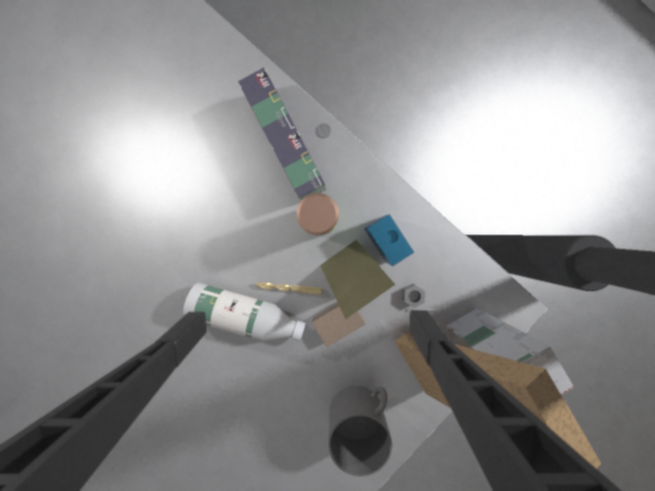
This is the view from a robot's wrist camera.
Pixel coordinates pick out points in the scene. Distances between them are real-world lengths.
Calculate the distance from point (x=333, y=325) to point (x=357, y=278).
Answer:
about 112 mm
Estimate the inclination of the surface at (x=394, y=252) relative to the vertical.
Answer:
about 90 deg
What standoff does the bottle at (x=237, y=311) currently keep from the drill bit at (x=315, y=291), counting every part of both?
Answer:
about 20 mm
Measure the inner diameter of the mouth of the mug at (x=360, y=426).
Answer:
about 85 mm
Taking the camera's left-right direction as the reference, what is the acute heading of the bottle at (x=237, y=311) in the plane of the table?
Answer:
about 16 deg
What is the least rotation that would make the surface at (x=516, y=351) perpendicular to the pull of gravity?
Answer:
about 90 deg
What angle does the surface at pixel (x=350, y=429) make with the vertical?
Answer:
about 90 deg
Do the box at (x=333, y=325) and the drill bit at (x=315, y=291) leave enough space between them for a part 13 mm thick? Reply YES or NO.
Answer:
YES
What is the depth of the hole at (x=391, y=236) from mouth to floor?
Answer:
about 7 mm
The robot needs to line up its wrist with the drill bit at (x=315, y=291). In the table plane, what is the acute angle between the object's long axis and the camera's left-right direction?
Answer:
about 6 deg
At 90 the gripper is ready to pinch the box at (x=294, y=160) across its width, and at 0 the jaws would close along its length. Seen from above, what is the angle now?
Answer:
about 63 deg
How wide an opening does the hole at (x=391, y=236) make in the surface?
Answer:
about 19 mm
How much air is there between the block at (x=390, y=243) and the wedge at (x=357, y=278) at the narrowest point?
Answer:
about 17 mm
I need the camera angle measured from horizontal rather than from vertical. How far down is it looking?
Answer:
about 88 deg
